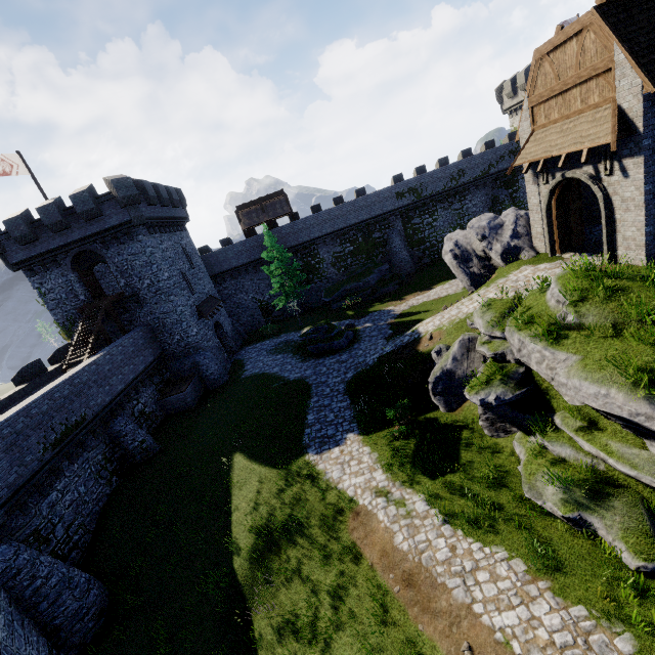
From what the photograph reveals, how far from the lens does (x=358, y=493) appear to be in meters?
12.6

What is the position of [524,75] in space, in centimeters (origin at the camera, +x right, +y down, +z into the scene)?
(2192, -2807, 3644)

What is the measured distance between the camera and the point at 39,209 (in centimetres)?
2270

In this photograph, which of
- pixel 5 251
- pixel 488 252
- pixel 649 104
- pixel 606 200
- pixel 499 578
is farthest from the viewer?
pixel 5 251

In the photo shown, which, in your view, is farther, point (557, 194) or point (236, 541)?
point (557, 194)

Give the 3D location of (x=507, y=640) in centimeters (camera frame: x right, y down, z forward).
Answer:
(408, 711, 745)

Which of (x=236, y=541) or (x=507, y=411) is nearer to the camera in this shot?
(x=507, y=411)

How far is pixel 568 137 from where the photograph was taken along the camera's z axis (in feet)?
43.7

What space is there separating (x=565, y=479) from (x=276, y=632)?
10.3m

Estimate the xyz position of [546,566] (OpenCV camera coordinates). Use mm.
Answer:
(5577, 6100, 8359)

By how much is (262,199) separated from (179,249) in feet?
44.0

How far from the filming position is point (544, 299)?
441 inches

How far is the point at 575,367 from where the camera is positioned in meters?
8.77

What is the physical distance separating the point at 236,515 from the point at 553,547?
11776mm

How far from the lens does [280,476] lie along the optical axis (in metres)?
14.8

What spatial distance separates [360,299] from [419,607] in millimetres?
26320

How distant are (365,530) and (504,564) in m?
4.42

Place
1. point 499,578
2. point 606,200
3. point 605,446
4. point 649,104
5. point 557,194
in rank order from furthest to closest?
point 557,194
point 606,200
point 649,104
point 605,446
point 499,578

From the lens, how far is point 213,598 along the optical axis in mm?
12172

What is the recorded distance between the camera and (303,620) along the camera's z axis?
1022 cm

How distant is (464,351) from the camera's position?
1433cm

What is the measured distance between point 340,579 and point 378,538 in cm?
174

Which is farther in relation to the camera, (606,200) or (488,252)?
(488,252)
